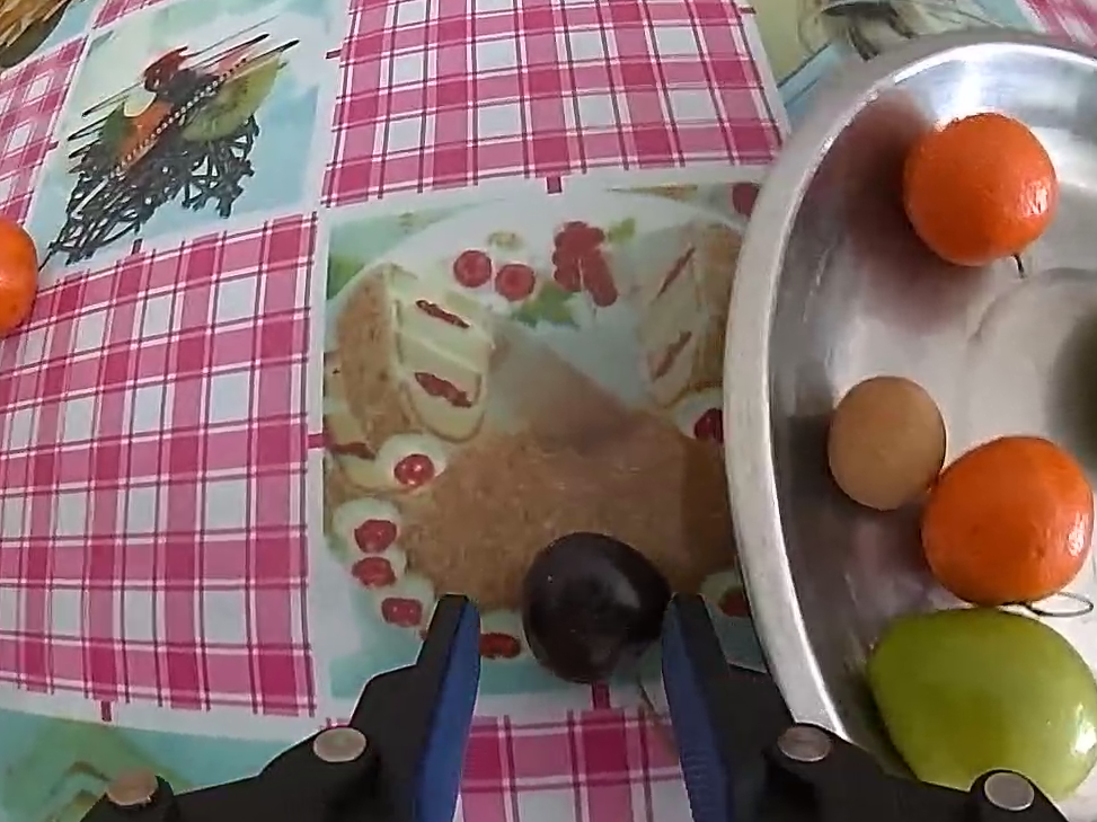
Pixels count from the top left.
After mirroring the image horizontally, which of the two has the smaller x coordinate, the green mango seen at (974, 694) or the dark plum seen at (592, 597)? the green mango
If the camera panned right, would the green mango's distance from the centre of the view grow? no
